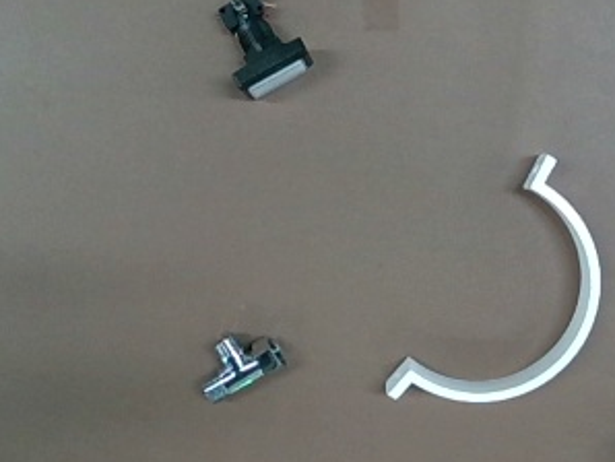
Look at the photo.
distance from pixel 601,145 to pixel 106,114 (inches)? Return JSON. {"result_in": 13.2}
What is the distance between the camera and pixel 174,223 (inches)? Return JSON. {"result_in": 21.8}
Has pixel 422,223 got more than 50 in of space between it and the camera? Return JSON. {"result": false}
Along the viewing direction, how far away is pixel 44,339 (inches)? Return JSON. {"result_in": 22.3}
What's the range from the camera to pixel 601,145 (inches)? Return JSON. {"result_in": 21.0}
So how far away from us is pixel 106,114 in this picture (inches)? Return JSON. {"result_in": 21.7}
